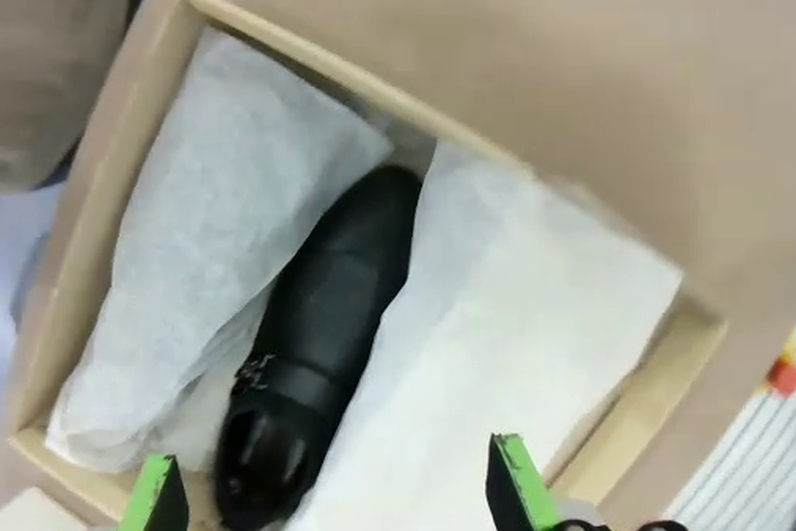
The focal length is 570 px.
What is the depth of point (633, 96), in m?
0.358
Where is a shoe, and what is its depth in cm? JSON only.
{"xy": [311, 341], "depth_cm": 35.8}
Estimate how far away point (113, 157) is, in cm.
31.2
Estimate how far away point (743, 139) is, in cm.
35.1
